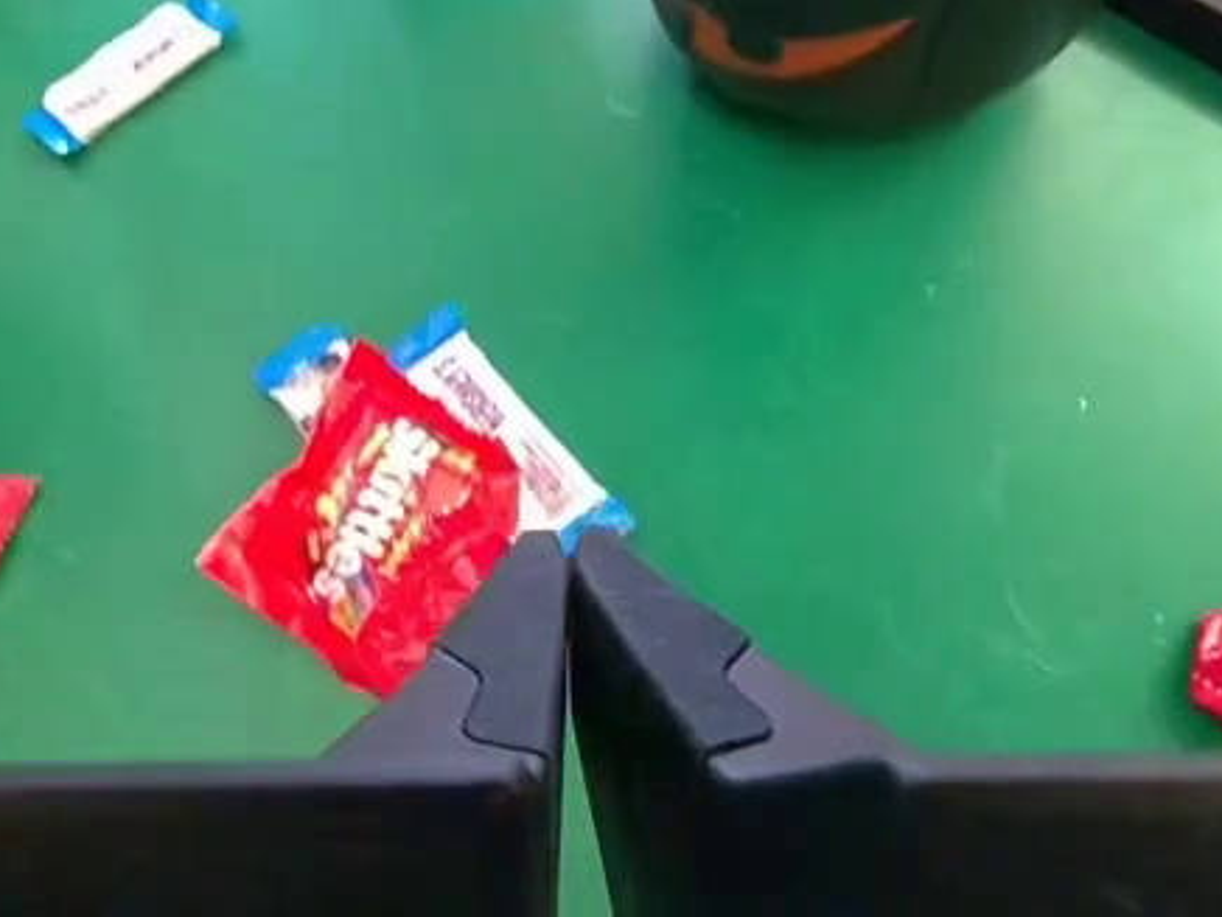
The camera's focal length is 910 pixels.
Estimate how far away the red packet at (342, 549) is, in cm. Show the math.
Physical size ≈ 7.8 cm
Opposite edges: (284, 629), (450, 406)
Size in pixels = sqrt((450 - 284)^2 + (629 - 406)^2) = 278 px
Distance = focal length * physical size / size in pixels = 910 * 7.8 / 278 = 25.5 cm
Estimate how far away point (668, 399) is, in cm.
28.0
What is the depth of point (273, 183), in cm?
34.4
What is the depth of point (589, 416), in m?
0.281
